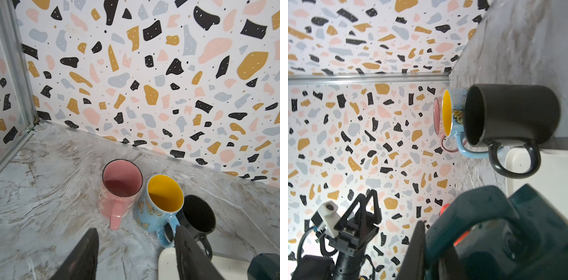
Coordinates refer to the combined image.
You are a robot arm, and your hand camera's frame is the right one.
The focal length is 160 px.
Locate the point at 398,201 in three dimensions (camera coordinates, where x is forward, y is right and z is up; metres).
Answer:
(0.752, -0.138, -0.274)

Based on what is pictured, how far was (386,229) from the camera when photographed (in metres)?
0.75

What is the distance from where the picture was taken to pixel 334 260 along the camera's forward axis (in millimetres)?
377

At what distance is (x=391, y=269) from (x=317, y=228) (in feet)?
1.82

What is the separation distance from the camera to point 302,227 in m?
0.72

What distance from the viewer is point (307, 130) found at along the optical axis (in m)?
0.70

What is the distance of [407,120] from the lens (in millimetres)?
746

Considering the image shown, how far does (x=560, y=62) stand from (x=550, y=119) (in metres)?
0.07

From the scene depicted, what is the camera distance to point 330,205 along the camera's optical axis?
385mm

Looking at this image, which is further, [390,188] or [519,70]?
[390,188]

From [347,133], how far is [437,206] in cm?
52.9

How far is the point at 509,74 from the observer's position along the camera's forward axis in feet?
0.93

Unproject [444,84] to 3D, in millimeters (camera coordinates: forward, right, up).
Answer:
(755, 81, 249)

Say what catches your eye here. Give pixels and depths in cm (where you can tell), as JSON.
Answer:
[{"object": "blue mug", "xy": [457, 116], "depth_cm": 26.0}, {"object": "pink mug", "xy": [436, 116]}, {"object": "teal mug", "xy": [561, 242]}]

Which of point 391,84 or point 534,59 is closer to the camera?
point 534,59

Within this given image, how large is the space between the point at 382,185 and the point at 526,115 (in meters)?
0.69

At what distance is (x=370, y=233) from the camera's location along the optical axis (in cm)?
36.2

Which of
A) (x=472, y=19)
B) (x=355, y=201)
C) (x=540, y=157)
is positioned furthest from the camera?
(x=472, y=19)
